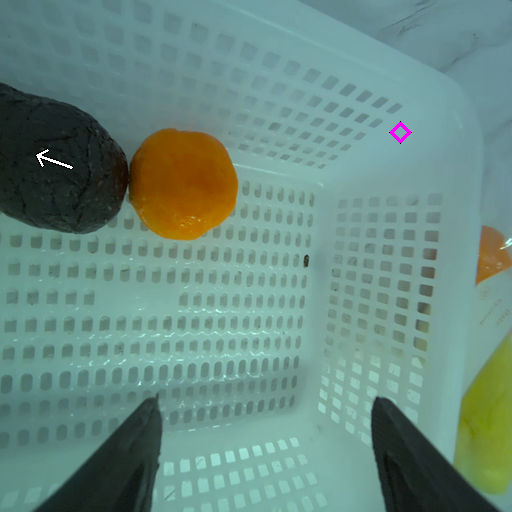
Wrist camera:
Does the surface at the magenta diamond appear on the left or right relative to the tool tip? right
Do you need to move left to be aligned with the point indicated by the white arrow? yes
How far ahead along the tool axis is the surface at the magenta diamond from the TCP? 12.1 centimeters
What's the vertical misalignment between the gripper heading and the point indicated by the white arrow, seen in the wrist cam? 6.8 centimeters up
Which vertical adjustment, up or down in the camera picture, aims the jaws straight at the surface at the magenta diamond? up
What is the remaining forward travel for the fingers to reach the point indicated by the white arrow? 6.4 centimeters
